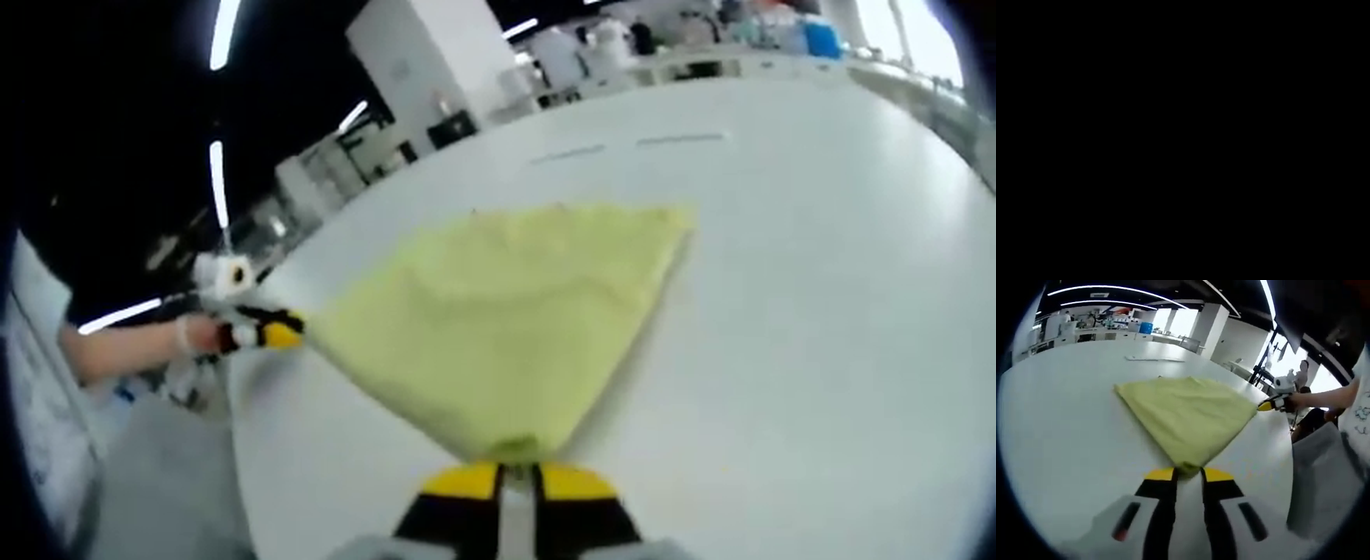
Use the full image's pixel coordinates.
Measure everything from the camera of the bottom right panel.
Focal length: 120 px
Depth-wise, the spot at (1274, 424) exceeds the yellow garment @ (1186, 415) by 13.0 centimetres.
Between the spot at (1161, 326) and the spot at (1216, 389), the more distant from the lens is the spot at (1161, 326).
The spot at (1157, 321) is more remote from the camera than the spot at (1278, 455) by 498.6 centimetres.
In this image, the depth of the spot at (1118, 407) is roughly 17.6 centimetres.
The depth of the spot at (1263, 476) is 15.8 centimetres.
